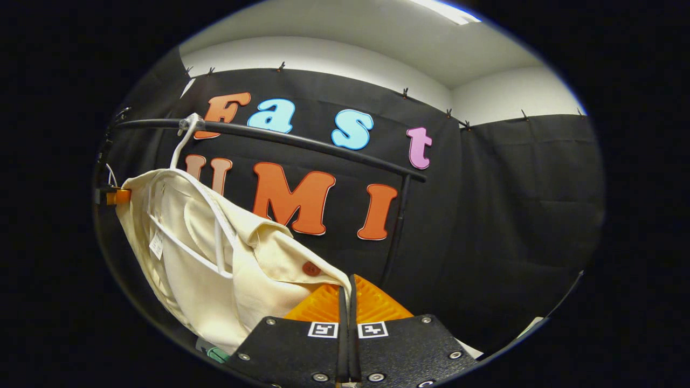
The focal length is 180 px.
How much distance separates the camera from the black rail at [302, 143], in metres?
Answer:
0.249m
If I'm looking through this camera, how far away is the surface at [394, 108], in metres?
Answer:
0.868m
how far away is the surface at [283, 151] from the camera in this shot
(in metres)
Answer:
0.752m
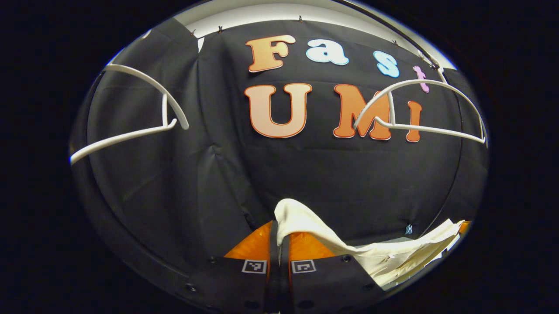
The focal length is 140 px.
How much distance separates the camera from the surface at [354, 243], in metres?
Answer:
0.982m
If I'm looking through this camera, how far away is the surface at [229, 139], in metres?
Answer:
0.792m
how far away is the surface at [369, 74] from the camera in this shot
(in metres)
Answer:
0.542m
